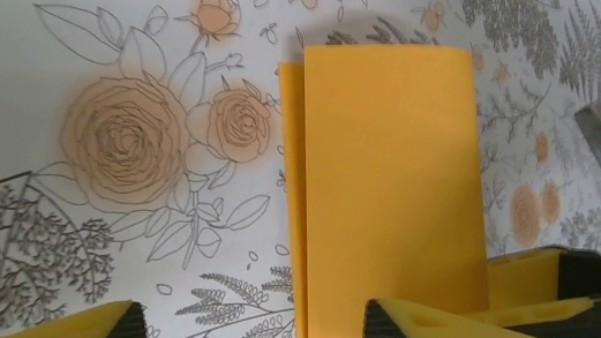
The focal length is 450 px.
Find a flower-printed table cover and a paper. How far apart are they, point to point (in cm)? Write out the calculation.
Flower-printed table cover: at (82, 34), depth ≈ 12.9 cm
Paper: at (395, 211), depth ≈ 16.6 cm
Difference in the image plane ≈ 11.7 cm
Depth difference = 16.6 − 12.9 = 3.7 cm
Distance = √(difference in the image plane² + depth difference²) = √(11.7² + 3.7²) = 12.3 cm
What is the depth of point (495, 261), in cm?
21.0
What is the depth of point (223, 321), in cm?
14.9
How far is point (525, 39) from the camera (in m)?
0.303
